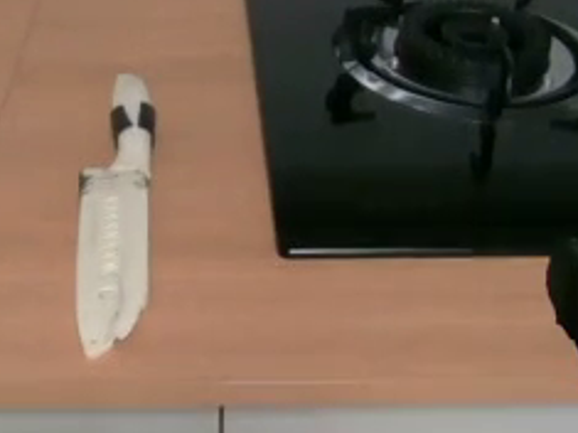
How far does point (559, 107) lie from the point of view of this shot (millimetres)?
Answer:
Around 550 millimetres
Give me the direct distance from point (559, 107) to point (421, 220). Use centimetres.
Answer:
Around 15 centimetres
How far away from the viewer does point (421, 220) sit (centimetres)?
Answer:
Around 46 centimetres
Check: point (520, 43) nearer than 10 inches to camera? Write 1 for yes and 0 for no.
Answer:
0
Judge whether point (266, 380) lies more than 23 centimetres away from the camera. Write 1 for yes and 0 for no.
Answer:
1
